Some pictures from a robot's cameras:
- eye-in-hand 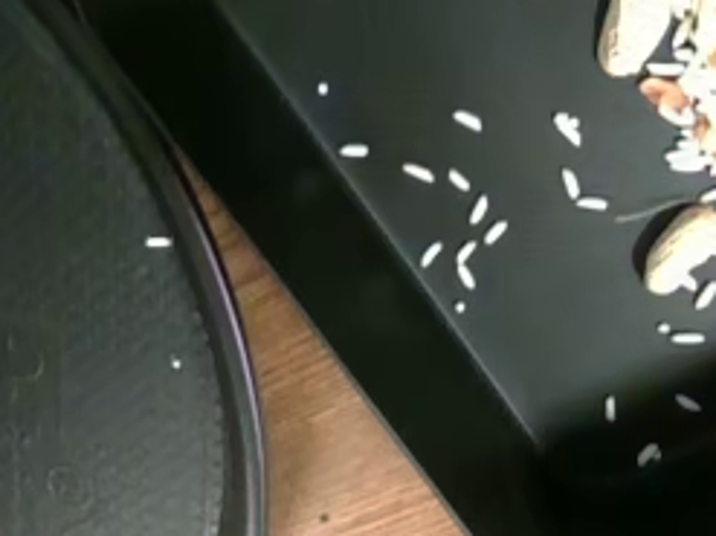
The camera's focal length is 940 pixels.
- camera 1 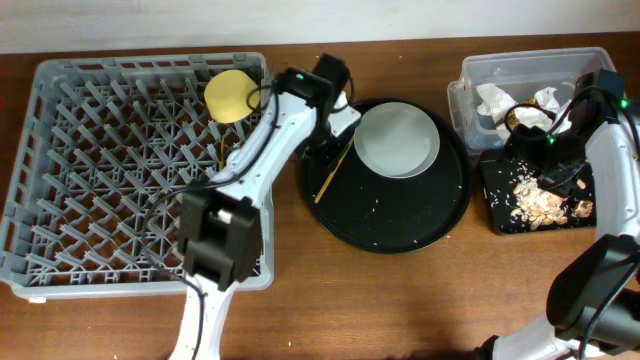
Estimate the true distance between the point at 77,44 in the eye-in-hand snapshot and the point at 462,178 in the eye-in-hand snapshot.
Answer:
3.7 inches
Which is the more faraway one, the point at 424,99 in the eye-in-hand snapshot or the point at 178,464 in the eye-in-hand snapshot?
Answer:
The point at 178,464 in the eye-in-hand snapshot
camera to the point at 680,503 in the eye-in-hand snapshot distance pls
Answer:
8.6 inches
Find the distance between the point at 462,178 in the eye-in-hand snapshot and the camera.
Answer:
8.3 inches
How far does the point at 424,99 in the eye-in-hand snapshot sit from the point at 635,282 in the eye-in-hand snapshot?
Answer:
2.5 inches
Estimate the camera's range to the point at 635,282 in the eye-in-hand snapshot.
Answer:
8.4 inches
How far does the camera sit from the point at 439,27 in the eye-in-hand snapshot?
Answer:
7.9 inches
